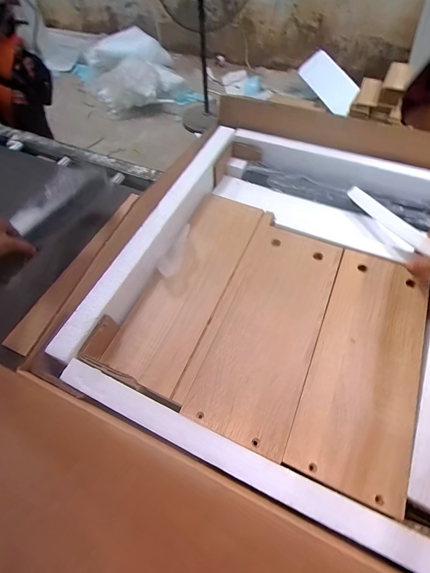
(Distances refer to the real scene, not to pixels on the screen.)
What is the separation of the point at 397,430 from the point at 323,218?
0.307 meters

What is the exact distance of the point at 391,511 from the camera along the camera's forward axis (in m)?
0.280

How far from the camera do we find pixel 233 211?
19.48 inches

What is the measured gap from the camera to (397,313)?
0.386 meters

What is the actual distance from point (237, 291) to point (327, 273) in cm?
13.0

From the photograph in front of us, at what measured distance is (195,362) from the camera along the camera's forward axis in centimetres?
36.2

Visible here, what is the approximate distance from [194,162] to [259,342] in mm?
307

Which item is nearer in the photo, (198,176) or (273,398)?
(273,398)

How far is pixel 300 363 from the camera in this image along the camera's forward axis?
14.07 inches

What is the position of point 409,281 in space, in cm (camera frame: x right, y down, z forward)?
(26.6, -0.7, 41.0)

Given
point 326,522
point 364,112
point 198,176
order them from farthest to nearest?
point 364,112, point 198,176, point 326,522

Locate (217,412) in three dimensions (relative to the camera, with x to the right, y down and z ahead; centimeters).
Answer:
(0.3, 13.9, 33.0)

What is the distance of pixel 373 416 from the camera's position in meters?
0.323

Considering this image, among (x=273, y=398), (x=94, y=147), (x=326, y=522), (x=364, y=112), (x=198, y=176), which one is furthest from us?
(x=94, y=147)

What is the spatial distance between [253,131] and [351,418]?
48.9 centimetres

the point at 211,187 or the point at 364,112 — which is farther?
the point at 364,112

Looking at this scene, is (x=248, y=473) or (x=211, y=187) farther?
(x=211, y=187)

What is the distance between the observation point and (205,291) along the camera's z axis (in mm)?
414

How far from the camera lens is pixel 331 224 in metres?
0.469

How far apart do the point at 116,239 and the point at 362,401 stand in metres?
0.360

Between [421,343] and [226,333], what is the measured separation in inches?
9.34

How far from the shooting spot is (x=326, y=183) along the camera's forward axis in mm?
499

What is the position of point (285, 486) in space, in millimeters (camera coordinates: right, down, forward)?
(59, 167, 251)
